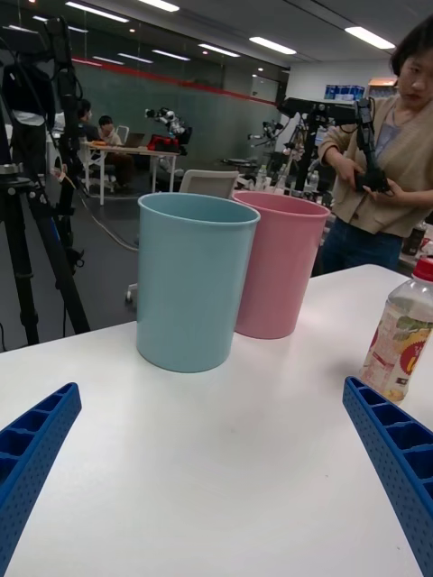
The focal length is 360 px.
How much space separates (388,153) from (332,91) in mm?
5077

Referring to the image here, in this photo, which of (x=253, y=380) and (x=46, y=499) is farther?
(x=253, y=380)

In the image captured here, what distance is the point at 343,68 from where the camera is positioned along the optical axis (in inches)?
206.74

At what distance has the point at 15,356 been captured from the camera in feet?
1.421

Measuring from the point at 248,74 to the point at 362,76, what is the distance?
66.31 inches

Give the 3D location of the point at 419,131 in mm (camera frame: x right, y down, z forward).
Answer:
(656, -511, 1126)

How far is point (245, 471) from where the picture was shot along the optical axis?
0.338 meters

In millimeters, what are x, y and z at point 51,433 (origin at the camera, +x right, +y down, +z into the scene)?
(-57, 50, 123)

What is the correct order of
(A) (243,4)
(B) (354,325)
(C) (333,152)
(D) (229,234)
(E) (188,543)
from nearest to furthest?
(E) (188,543), (D) (229,234), (B) (354,325), (C) (333,152), (A) (243,4)

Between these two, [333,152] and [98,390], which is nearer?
[98,390]

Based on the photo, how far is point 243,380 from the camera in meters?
0.460

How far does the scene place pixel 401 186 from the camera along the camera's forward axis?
3.900 ft

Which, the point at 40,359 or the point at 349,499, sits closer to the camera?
the point at 349,499

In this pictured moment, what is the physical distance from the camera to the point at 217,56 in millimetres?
5206

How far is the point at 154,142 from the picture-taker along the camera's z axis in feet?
14.044

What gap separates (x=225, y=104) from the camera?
550.7 cm

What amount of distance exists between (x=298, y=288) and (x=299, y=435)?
8.73 inches

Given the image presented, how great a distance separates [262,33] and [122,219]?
339.0 cm

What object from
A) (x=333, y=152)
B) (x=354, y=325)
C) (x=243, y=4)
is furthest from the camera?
(x=243, y=4)

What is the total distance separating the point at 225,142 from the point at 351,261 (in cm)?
484.2

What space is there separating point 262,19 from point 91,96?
96.36 inches

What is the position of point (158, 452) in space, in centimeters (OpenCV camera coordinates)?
(-5.5, 15.7, 34.2)

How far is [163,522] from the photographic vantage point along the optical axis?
0.932ft
